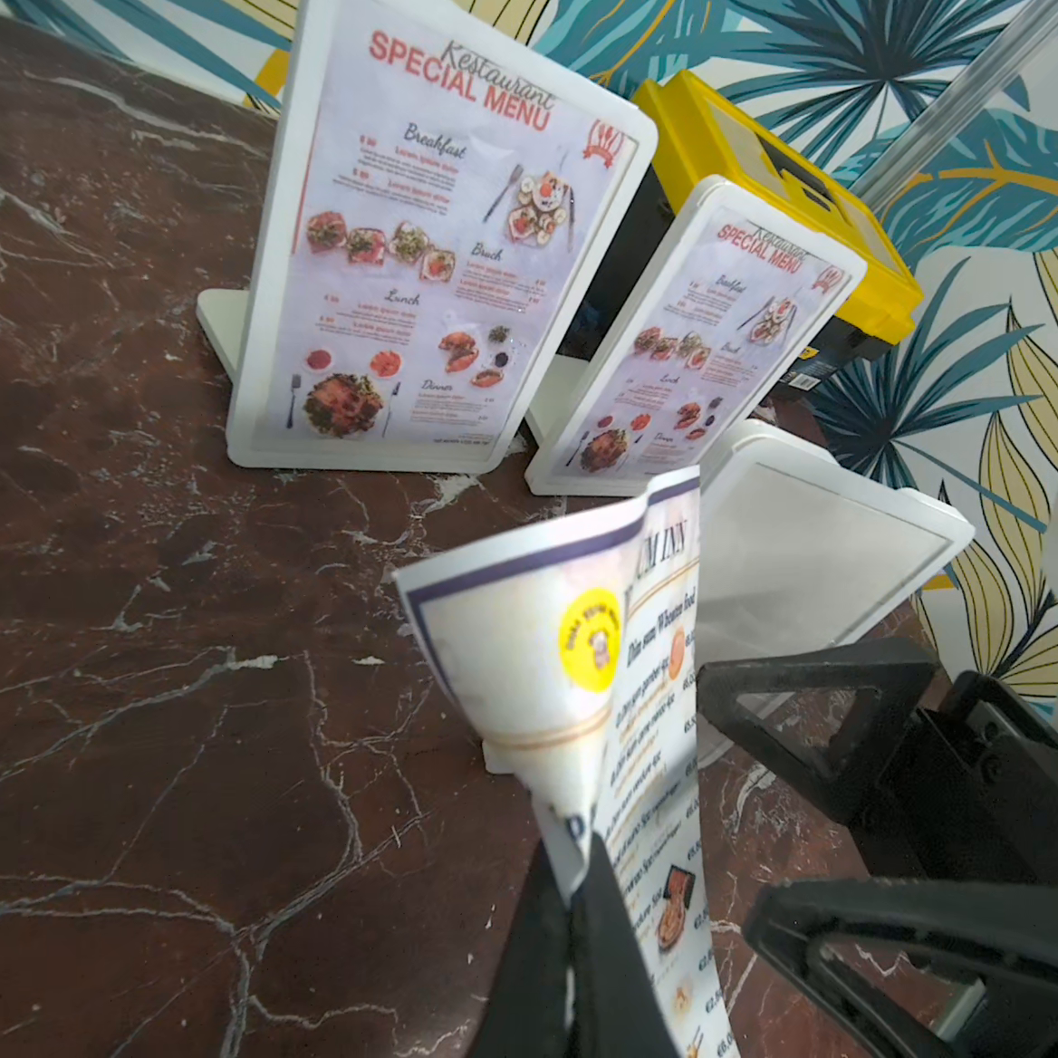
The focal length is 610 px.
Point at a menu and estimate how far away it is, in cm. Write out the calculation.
Position in the image: (463, 172)
Edges: (409, 443), (490, 58)
Apparent size = √((490 − 409)² + (443 − 58)²) = 393 px
Actual size ≈ 19.0 cm
Distance = focal length × actual size / apparent size = 610 × 19.0 / 393 = 29.5 cm
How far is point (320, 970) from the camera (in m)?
0.247
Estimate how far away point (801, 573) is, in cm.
27.7
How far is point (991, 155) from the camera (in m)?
0.710
